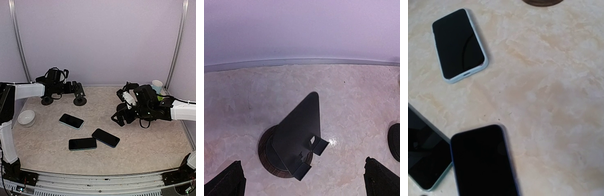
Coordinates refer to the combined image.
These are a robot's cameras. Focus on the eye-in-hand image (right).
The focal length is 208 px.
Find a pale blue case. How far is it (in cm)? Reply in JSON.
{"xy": [459, 44], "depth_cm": 33.0}
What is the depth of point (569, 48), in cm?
31.1
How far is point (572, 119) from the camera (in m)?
0.265
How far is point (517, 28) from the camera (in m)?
0.341
